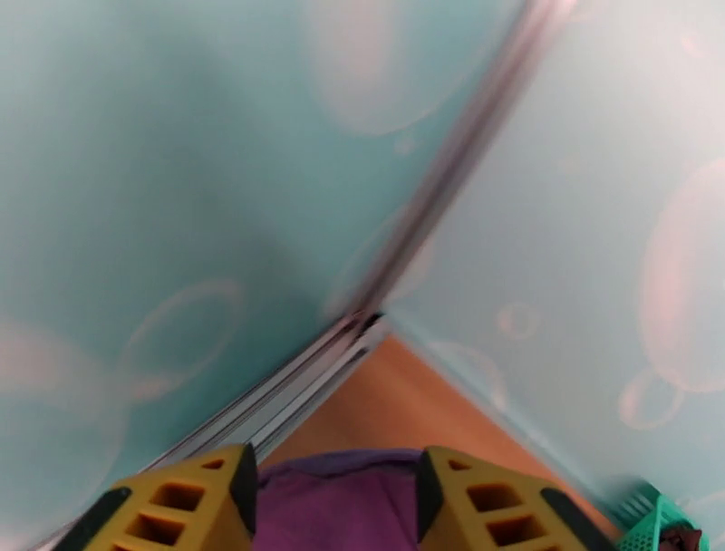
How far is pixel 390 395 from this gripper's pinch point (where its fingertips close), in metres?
0.327

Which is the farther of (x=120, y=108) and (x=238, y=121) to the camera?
(x=238, y=121)

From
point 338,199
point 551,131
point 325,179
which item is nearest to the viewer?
point 325,179

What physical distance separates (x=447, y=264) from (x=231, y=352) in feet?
0.907

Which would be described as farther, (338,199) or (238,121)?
(338,199)

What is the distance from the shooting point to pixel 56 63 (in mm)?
61

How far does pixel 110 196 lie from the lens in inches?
4.22

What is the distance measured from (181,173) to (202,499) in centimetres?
11.1

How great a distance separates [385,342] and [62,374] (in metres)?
0.374

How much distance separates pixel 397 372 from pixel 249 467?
0.364 m

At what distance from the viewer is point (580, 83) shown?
10.98 inches

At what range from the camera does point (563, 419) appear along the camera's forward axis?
42.1 centimetres

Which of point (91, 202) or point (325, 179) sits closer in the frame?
point (91, 202)

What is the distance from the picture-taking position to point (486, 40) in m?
0.261

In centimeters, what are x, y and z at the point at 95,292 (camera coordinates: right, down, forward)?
(-9.7, 0.5, 12.7)

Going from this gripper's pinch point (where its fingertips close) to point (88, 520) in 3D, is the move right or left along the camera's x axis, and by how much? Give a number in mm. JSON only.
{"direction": "left", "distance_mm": 52}

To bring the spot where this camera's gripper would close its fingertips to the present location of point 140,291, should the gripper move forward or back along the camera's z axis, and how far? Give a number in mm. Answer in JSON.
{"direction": "forward", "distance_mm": 61}

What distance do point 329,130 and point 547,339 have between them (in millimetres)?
363

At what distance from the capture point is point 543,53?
28.7 centimetres

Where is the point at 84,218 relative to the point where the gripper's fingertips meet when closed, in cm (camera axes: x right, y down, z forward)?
(-8.7, -6.8, 1.3)

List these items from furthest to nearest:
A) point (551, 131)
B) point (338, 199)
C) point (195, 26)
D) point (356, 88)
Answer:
1. point (551, 131)
2. point (338, 199)
3. point (356, 88)
4. point (195, 26)

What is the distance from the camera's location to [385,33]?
16.3cm

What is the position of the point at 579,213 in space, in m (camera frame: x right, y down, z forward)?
(0.249, -0.068, 0.333)

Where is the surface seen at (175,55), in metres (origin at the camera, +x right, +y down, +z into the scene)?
(-0.050, -0.067, 0.091)

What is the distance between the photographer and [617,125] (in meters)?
0.273

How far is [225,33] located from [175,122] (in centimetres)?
3.5

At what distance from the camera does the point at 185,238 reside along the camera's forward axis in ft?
0.515
